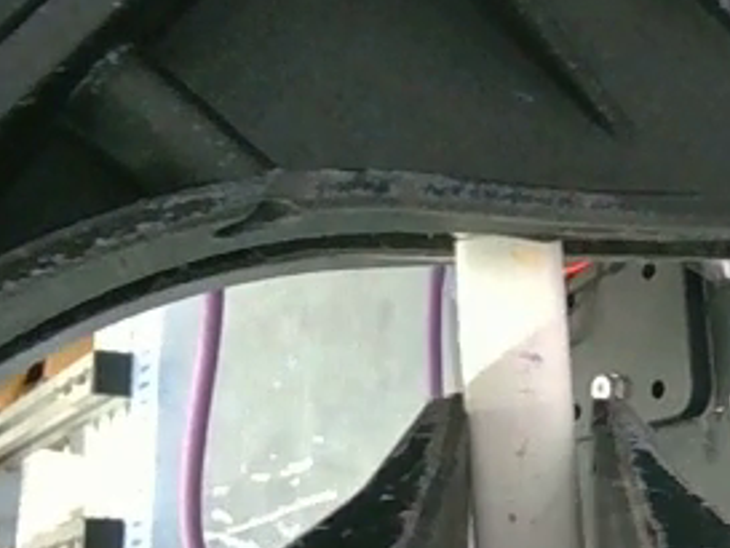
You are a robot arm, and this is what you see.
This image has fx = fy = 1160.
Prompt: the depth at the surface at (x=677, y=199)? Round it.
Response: 13 centimetres.

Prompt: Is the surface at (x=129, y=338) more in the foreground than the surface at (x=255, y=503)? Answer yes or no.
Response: No.

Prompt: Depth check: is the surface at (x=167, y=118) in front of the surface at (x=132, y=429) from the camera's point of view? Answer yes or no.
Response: Yes.

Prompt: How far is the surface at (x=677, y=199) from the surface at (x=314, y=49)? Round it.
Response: 5 centimetres.

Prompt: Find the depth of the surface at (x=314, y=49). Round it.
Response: 12 centimetres.

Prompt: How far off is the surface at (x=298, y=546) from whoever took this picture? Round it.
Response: 10 centimetres.

